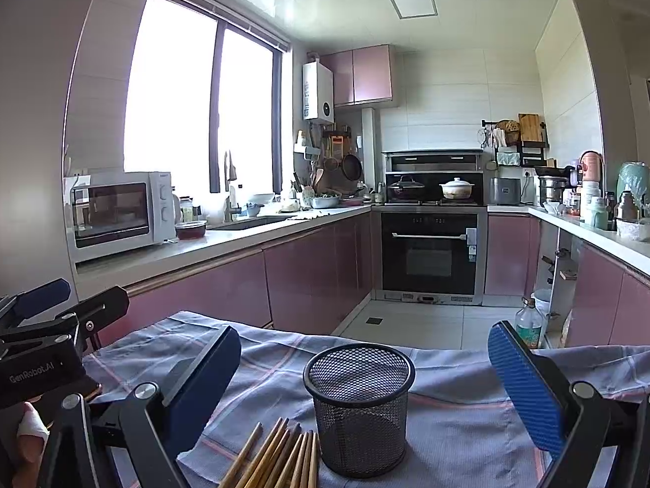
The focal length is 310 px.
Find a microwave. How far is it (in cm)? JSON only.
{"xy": [113, 211], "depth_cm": 70.3}
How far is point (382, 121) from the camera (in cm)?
285.3
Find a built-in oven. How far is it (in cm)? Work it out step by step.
Position in the image: (431, 247)
Edges: (380, 254), (484, 255)
Size in pixels = sqrt((484 - 380)^2 + (255 - 254)^2) = 104 px
Real size: about 83.6 cm
Depth = focal length * real size / size in pixels = 310 * 83.6 / 104 = 249.2 cm
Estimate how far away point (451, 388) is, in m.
0.32
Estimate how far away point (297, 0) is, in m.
1.62
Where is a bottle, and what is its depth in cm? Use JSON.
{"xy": [528, 319], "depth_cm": 151.1}
